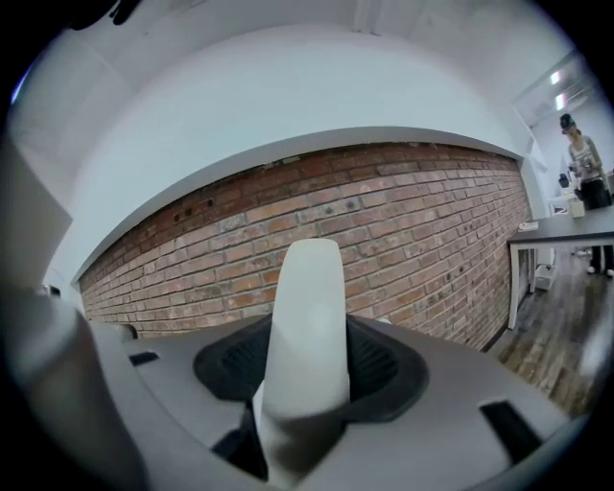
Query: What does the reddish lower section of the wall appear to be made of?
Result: It appears to be made of bricks joined with mortar.
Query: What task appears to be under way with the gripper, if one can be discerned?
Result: No clear task is discernible
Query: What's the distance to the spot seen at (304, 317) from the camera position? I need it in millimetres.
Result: 80 mm from the camera.
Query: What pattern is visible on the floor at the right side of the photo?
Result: Wood-grain planks
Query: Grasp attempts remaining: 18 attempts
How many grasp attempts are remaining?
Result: There are 18 grasp attempts remaining.
